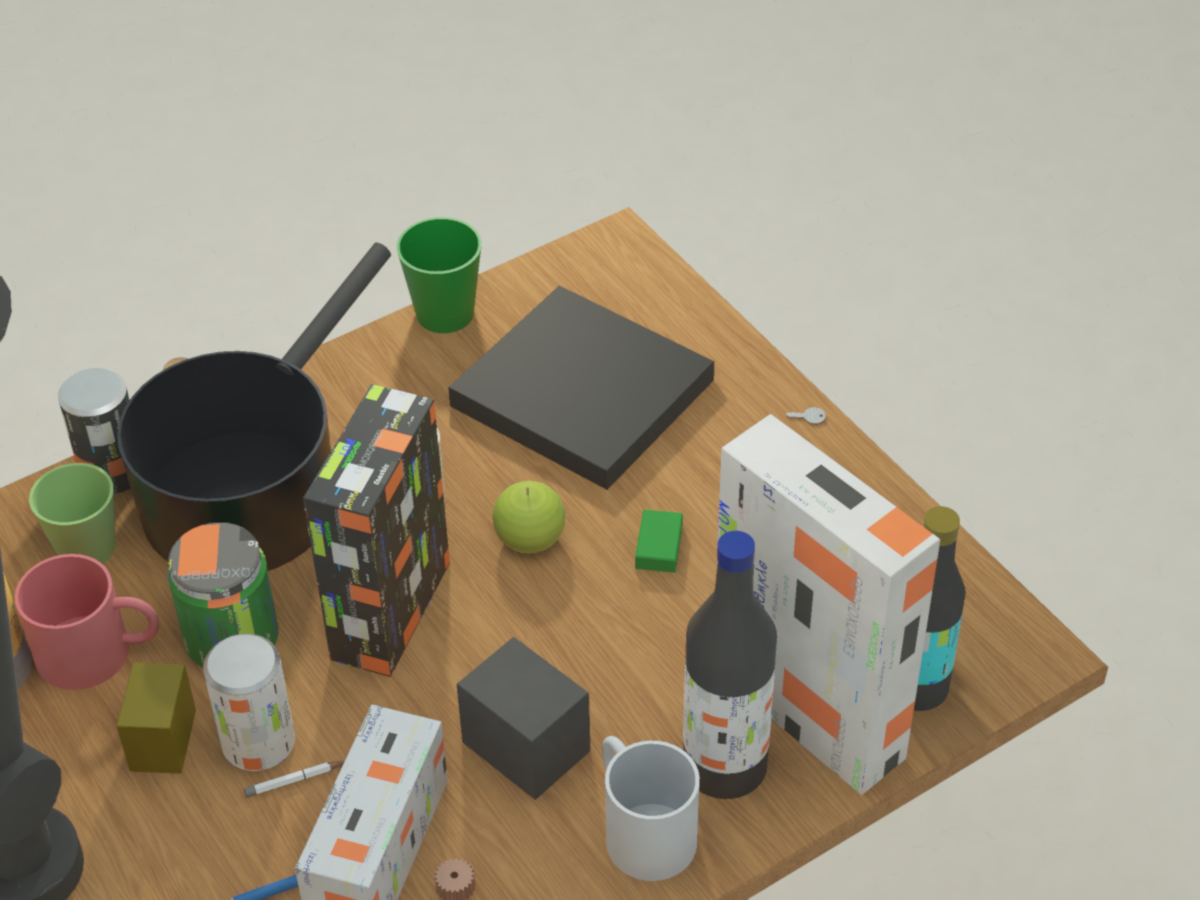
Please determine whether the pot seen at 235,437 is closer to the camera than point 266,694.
no
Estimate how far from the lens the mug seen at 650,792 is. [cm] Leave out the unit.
190
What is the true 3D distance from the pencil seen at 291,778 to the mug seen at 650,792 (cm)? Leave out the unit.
32
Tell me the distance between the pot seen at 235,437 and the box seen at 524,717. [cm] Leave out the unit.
53
